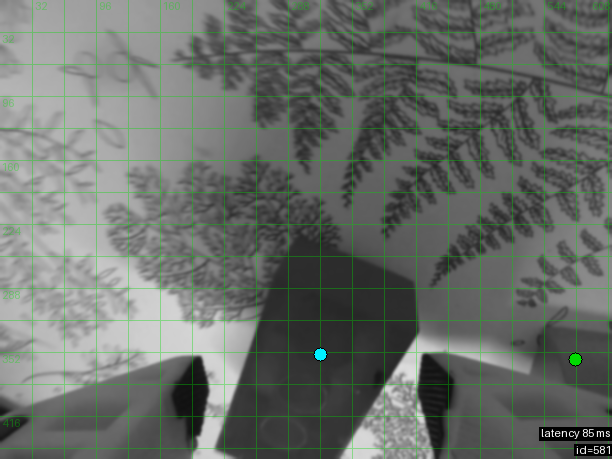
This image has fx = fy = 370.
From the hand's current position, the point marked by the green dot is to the right.
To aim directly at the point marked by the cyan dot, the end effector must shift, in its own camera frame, up.
